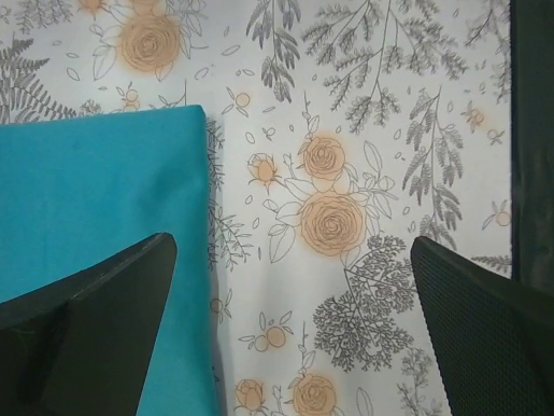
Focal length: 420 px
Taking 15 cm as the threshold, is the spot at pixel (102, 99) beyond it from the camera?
yep
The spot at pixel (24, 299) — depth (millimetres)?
91 mm
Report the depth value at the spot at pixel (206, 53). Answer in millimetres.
278 mm
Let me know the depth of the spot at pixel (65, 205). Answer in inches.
10.2 in
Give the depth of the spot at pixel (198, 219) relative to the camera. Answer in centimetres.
25.2 cm
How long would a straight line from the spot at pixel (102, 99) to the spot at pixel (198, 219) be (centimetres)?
11.2 cm
